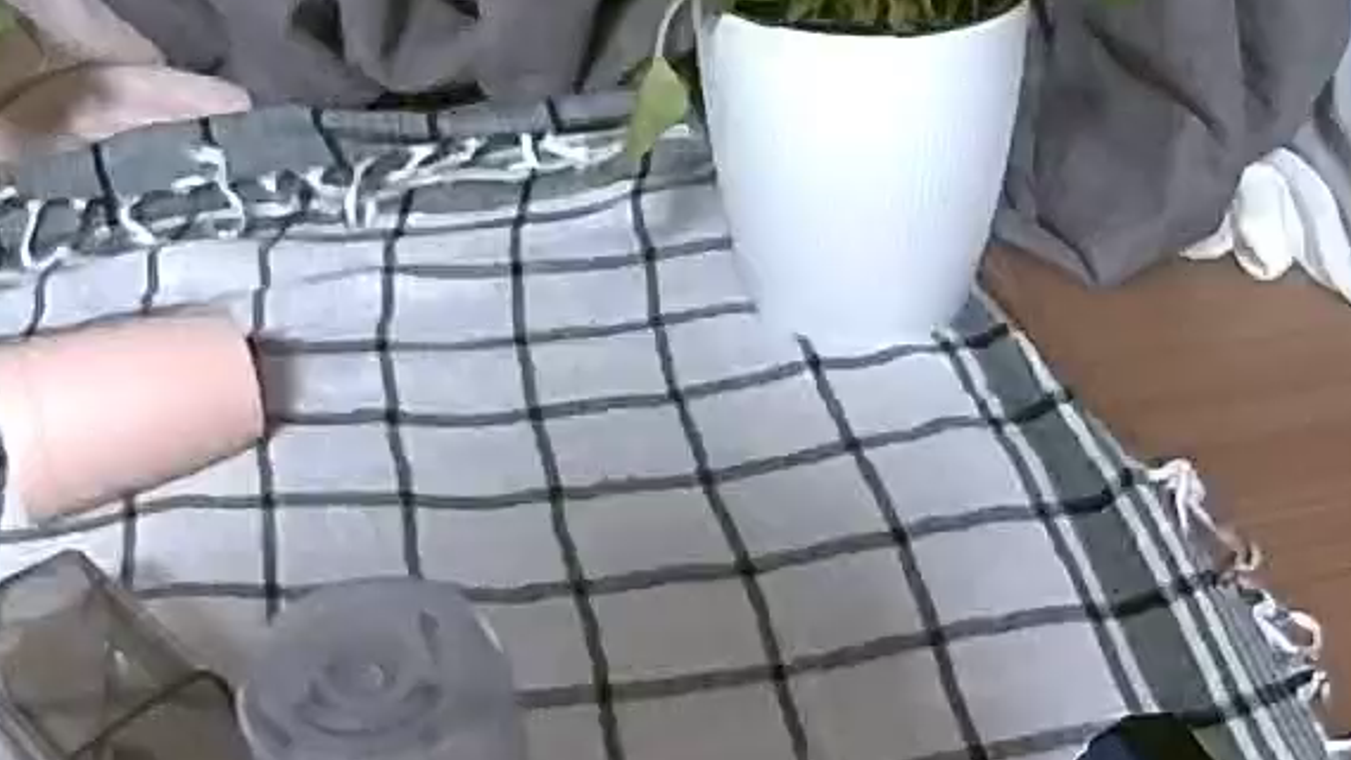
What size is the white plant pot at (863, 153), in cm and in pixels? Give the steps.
Real size: about 11.9 cm
Edge pixels: (719, 182), (1002, 174)
Size in pixels = sqrt((1002 - 719)^2 + (182 - 174)^2) = 283 px
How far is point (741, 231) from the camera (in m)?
0.640
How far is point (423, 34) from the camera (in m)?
0.770
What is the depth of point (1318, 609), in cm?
46.9
